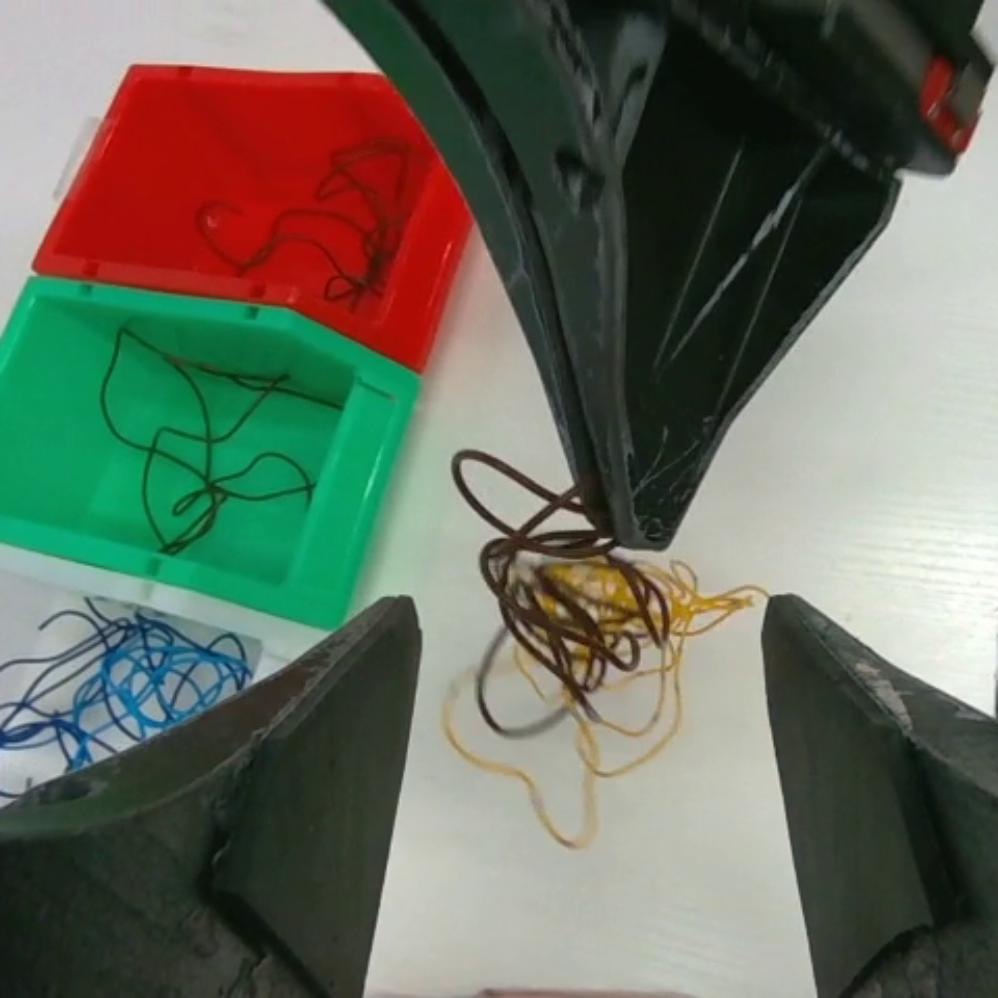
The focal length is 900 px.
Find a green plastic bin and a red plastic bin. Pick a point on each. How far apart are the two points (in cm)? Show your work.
Green plastic bin: pixel (258, 410), depth ≈ 44.9 cm
Red plastic bin: pixel (265, 192), depth ≈ 49.4 cm
Gap across the image ≈ 12.6 cm
Depth gap = 49.4 - 44.9 = 4.5 cm
Distance = √(gap across the image² + depth gap²) = √(12.6² + 4.5²) = 13.4 cm
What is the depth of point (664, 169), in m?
0.135
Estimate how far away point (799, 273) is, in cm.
16.1
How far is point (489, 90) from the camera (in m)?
0.114
